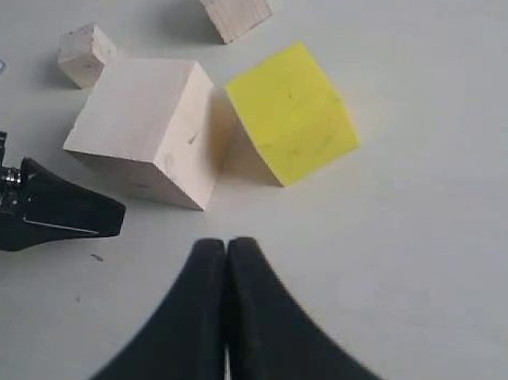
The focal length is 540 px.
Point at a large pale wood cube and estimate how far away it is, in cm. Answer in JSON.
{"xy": [154, 123], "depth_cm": 35.2}
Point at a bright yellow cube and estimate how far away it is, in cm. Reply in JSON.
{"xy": [290, 109], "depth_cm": 33.9}
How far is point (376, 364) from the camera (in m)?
0.302
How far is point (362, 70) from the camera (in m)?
0.407
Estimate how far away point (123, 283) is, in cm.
39.8
